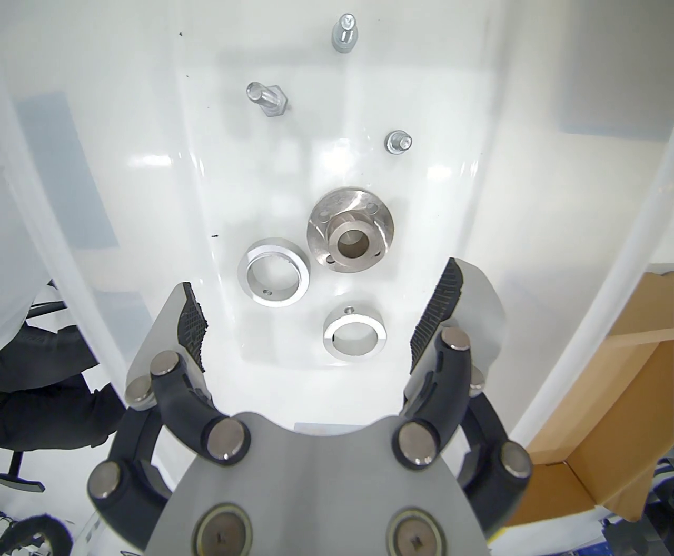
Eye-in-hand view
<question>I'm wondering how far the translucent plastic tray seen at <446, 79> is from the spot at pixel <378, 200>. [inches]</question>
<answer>roughly 2.9 in</answer>
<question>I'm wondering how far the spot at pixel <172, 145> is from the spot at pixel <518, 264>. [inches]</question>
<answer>roughly 9.7 in</answer>
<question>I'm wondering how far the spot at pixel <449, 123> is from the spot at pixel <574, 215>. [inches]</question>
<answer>roughly 4.5 in</answer>
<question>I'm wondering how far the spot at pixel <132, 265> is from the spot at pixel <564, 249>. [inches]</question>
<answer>roughly 12.7 in</answer>
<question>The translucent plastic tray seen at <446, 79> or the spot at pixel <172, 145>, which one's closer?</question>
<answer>The translucent plastic tray seen at <446, 79> sits closer.</answer>
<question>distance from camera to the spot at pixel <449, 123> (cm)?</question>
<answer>Estimated at 13.7 cm.</answer>
